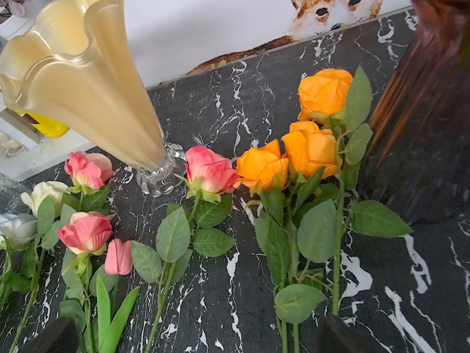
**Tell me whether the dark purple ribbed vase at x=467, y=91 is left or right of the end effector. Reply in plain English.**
Should be right.

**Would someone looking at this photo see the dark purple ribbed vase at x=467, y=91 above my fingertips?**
Yes.

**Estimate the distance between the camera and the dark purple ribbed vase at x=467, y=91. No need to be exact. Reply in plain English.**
Estimated at 14 centimeters.

